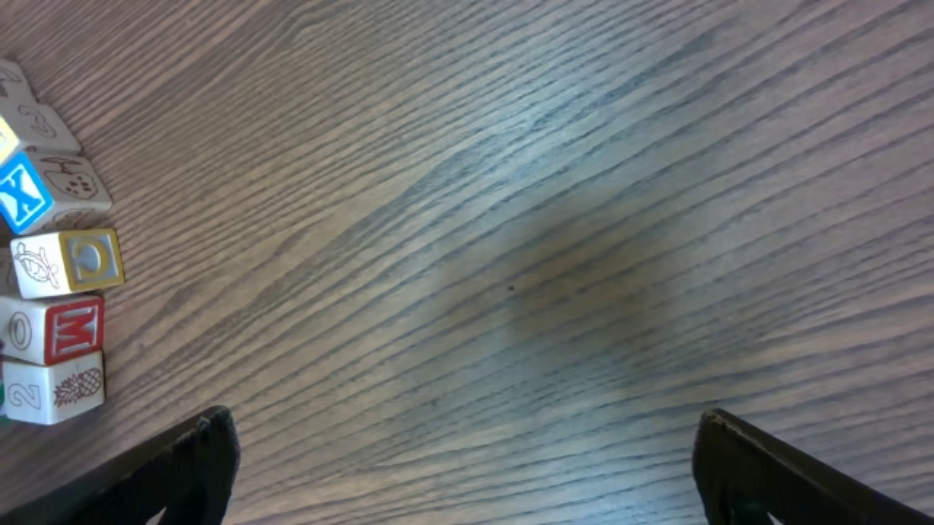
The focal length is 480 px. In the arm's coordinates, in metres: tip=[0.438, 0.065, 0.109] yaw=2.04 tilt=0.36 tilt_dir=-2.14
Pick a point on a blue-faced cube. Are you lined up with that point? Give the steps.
Blue-faced cube: at (53, 191)
Spot straight below the gripper: (514, 310)
Offset right in the picture ≈ -0.215 m
Offset up in the picture ≈ 0.051 m
Picture right, in the arm's axes = (cos(yaw), sin(yaw)) = (cos(2.04), sin(2.04)) = (-0.452, 0.892)
Picture up, in the arm's axes = (-sin(yaw), cos(yaw)) = (-0.892, -0.452)
Move = offset right · picture right + offset up · picture up = -0.215 · (-0.452, 0.892) + 0.051 · (-0.892, -0.452) = (0.052, -0.215) m
Goal = tip + move = (0.438, 0.065) + (0.052, -0.215) = (0.490, -0.150) m
Length of the move = √(0.052² + (-0.215)²) = 0.221 m
Lined up (within 0.02 m)? 0.221 ≥ 0.02, so no
